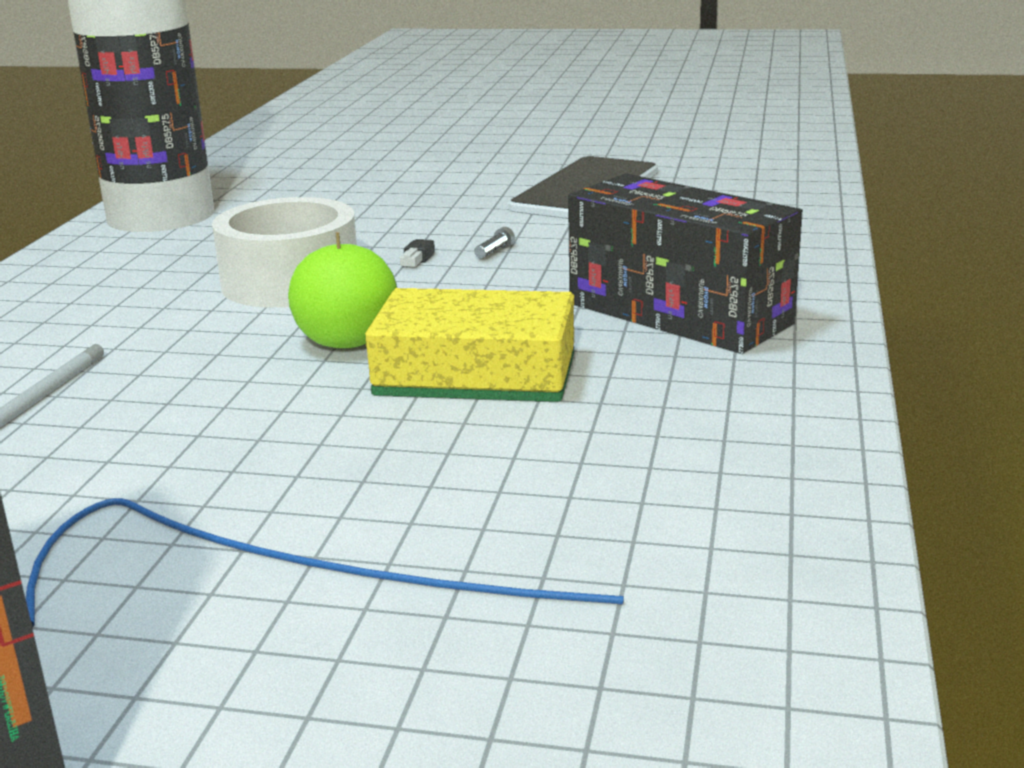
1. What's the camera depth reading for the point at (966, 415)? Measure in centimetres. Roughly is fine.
231
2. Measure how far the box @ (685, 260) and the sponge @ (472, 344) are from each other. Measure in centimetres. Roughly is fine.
15
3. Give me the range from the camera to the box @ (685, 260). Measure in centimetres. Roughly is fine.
77
